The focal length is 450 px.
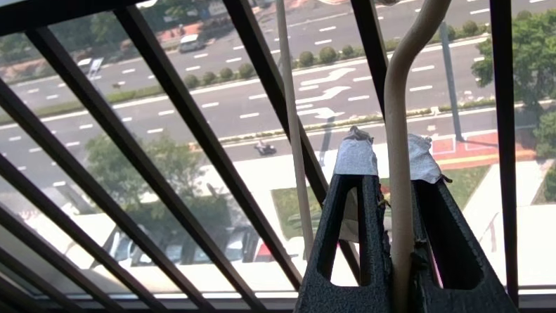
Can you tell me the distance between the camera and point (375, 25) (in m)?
0.482

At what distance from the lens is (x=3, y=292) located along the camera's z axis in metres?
1.388

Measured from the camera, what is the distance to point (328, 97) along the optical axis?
1.980 feet

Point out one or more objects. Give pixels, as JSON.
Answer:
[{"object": "thin white wire hanger", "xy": [395, 119]}]

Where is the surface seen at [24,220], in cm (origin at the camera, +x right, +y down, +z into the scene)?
(-55.3, 14.3, 109.0)

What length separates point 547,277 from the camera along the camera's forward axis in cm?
78.7

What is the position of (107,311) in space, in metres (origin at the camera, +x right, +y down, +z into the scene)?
(-0.461, 0.426, 1.313)

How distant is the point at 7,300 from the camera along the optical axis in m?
1.432

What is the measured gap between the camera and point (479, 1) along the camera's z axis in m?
0.463

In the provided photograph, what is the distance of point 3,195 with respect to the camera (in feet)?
3.393

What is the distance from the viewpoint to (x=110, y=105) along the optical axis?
728 millimetres
